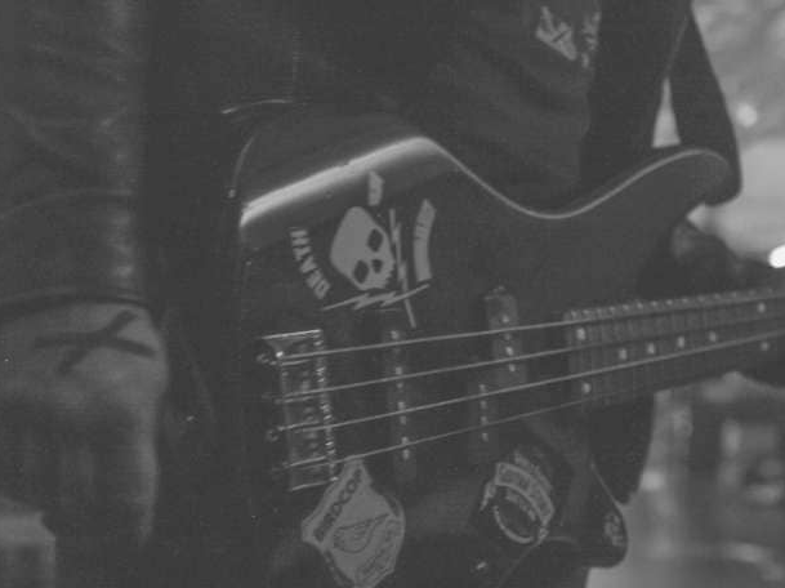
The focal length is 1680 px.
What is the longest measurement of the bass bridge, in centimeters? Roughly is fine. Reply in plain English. close to 8 centimetres
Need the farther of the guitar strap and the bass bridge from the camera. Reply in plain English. I think the guitar strap.
